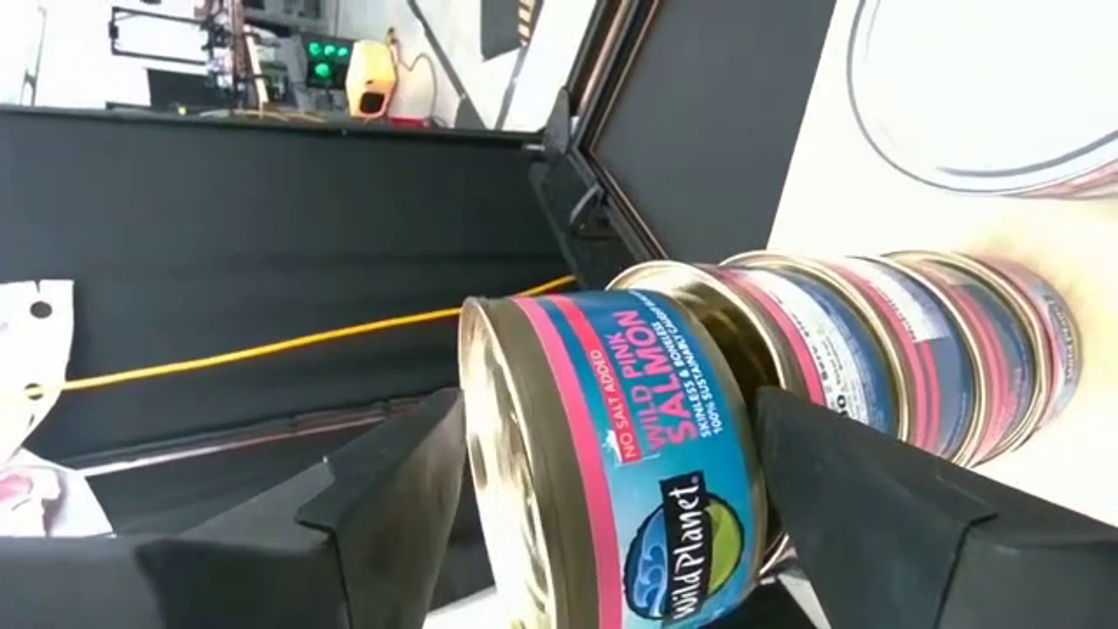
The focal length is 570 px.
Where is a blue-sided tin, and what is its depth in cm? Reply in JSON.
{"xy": [940, 378], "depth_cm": 14.4}
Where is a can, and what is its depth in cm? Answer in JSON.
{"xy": [1000, 317], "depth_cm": 17.3}
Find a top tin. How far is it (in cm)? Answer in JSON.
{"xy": [984, 107], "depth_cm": 14.7}
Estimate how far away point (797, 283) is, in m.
0.140
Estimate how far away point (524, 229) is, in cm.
205.9
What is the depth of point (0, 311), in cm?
132.9
